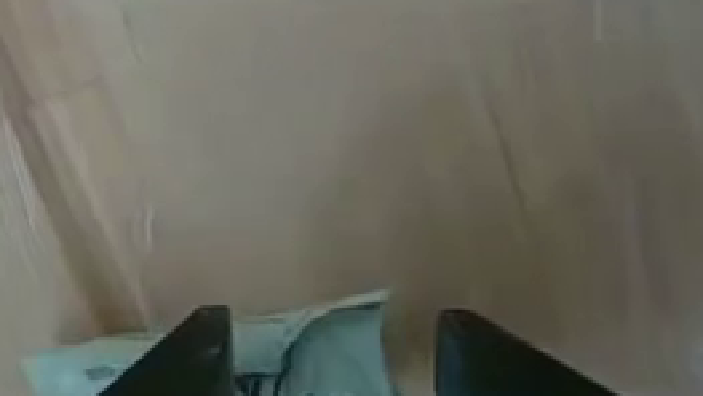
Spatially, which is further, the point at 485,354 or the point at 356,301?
the point at 356,301

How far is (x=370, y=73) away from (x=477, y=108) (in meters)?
0.01

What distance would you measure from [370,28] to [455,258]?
0.03 m

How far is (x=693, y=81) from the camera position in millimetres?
102

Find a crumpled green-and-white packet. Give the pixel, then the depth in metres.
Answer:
[279, 381], 0.118 metres

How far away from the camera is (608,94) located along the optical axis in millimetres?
104

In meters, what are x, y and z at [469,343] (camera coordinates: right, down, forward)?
(0.013, 0.016, 0.097)

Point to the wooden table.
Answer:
[519, 1]

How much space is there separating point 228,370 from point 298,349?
0.95 inches

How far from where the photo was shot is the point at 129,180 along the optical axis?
0.381 feet

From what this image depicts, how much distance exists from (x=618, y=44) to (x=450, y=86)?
19 mm

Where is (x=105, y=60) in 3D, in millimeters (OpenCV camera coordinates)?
(-33, -18, 113)

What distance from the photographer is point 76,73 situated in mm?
114

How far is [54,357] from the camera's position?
12.4cm

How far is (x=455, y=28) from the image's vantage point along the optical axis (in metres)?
0.10

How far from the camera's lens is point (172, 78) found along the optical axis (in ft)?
0.37

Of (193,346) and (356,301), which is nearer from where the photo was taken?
(193,346)

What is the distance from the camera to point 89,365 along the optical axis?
123 mm
